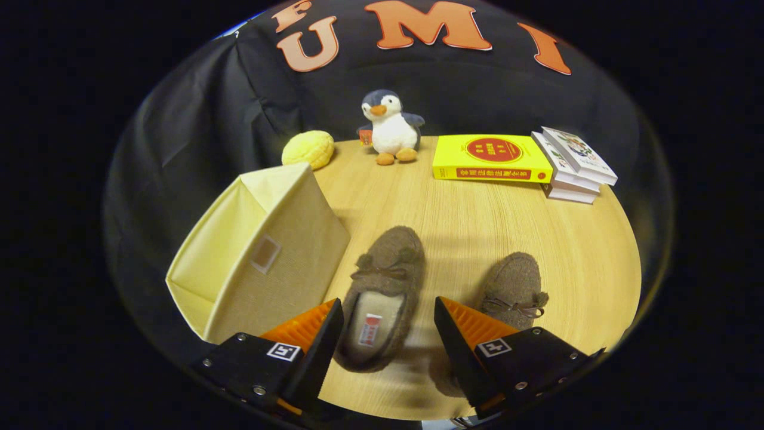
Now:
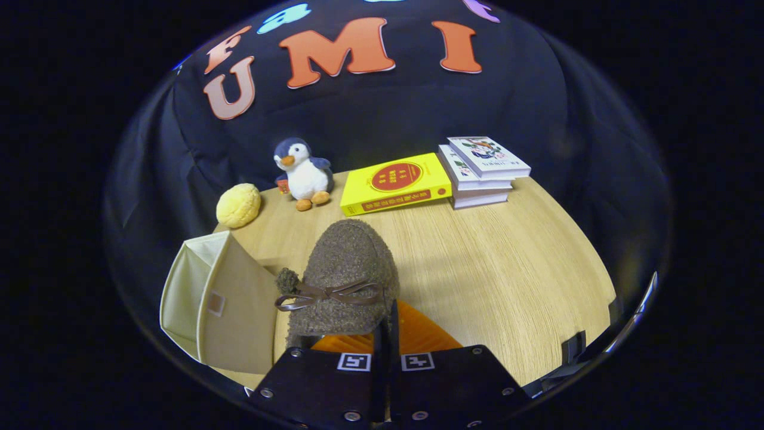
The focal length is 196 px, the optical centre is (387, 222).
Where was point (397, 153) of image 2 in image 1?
[491, 128]
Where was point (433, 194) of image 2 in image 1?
[533, 177]
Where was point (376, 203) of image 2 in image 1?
[473, 171]
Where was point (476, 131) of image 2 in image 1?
[566, 128]
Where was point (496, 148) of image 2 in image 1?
[588, 149]
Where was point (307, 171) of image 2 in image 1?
[396, 125]
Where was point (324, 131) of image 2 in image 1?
[416, 92]
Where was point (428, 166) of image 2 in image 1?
[527, 148]
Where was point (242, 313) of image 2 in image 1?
[295, 269]
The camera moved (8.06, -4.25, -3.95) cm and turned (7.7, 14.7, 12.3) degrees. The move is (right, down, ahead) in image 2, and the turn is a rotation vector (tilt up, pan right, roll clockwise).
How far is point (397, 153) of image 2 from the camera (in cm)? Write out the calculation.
Match in image 1: (491, 128)
Lens distortion: too large to triangulate
Depth by eye ~ 68.0 cm
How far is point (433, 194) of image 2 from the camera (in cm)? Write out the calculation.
Match in image 1: (533, 177)
Lens distortion: too large to triangulate
Depth by eye ~ 43.3 cm
